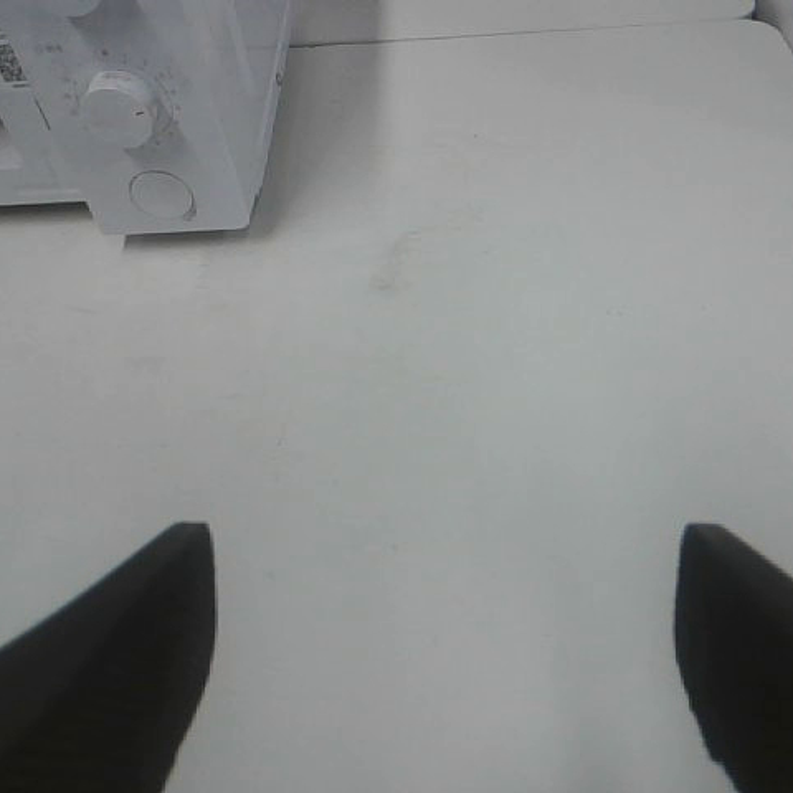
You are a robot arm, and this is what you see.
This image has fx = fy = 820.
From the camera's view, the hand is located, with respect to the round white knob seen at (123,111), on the right.
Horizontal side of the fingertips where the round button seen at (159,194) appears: left
